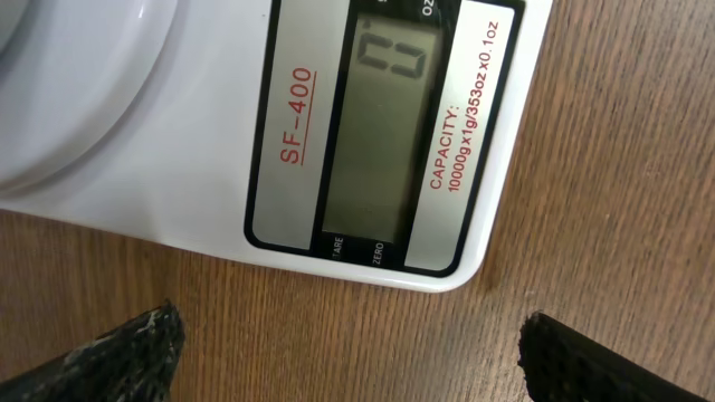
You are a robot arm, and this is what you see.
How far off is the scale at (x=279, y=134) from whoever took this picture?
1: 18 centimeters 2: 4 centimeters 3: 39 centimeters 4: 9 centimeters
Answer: 4
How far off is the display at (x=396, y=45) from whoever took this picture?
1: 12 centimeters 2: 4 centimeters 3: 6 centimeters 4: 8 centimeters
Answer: 4
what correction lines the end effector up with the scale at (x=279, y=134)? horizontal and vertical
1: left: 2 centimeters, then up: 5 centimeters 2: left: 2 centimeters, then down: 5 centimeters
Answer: 1
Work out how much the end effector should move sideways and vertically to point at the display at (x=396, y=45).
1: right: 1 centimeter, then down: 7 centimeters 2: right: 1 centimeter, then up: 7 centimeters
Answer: 2
